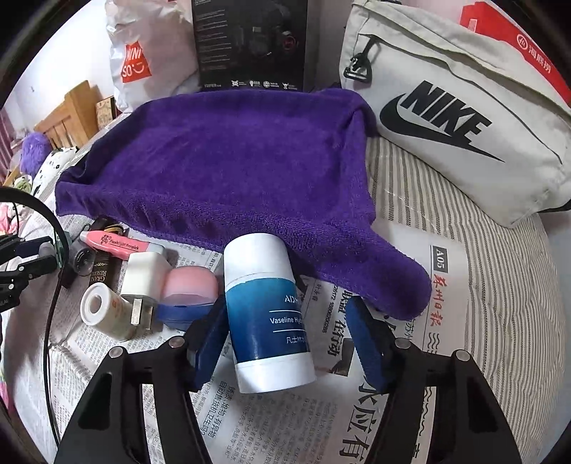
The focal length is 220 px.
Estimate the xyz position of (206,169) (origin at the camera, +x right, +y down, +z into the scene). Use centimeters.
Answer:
(-7.7, -6.8, 18.5)

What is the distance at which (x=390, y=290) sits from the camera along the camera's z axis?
0.355 ft

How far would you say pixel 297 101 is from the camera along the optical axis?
226mm

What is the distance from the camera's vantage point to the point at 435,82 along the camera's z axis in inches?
5.43

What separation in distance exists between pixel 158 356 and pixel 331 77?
0.467 m

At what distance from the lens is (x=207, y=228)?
0.405ft

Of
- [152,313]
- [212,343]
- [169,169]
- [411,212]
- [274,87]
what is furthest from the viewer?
[274,87]

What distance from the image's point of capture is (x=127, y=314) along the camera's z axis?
0.103 m

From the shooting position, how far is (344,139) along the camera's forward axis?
0.200 metres

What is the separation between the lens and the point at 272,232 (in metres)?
0.112

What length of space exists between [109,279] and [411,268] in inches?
7.83

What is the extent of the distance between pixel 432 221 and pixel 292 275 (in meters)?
0.139

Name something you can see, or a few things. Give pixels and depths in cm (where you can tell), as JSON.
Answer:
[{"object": "pink-and-blue round case", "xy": [189, 289], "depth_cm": 11.0}, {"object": "pink highlighter", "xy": [114, 245], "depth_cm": 12.2}, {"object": "grey Nike bag", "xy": [446, 118], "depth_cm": 15.0}, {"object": "white charger plug", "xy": [146, 275], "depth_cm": 10.4}, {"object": "blue-and-white Vaseline bottle", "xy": [266, 311], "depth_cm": 8.9}, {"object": "white roll", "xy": [98, 311]}]

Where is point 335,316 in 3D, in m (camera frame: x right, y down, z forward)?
(0.026, 0.042, 0.119)

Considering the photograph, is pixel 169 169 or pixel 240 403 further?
pixel 169 169

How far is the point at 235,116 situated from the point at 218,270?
21.3 cm

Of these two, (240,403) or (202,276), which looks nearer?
(240,403)

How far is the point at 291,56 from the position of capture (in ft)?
0.831
